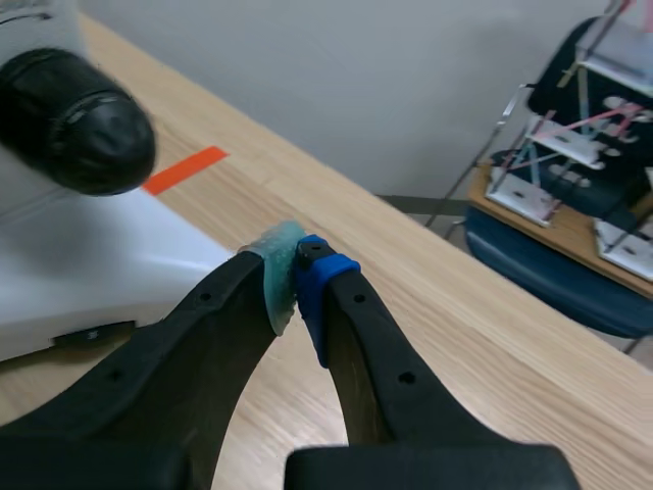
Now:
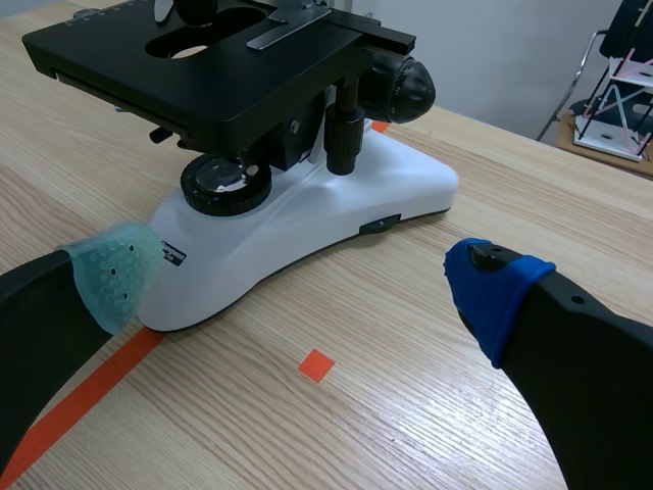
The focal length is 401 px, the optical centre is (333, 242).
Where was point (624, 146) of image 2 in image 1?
[534, 208]
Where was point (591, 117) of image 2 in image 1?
[507, 171]
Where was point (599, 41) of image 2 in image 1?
[526, 94]
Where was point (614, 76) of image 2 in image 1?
[532, 135]
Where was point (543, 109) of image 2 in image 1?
[467, 152]
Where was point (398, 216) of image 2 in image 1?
[131, 324]
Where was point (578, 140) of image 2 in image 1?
[489, 194]
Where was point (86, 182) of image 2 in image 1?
out of view
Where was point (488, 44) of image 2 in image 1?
[419, 74]
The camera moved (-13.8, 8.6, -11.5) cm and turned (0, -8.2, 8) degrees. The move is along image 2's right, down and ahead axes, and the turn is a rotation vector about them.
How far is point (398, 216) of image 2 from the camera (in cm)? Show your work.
In image 1: (131, 324)
Lens distortion: small
Corrected for the turn = (131, 324) rotated by (0, 8.2, -8) degrees = (211, 341)
Parallax in x = 211 − 398 = -187 px
Pixels from centre = 211 − 333 = -122 px
Depth = (focal length × move right − pixels from centre × move ahead) ÷ parallax = (401 × (-13.8) − (-122) × (-11.5)) ÷ (-187) = (-5533.8 − 1403) ÷ (-187) = -6936.8 ÷ (-187) = 37.1 cm
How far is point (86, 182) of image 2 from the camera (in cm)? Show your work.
In image 1: out of view, so can't triangulate
Estimated depth ≈ 40.2 cm
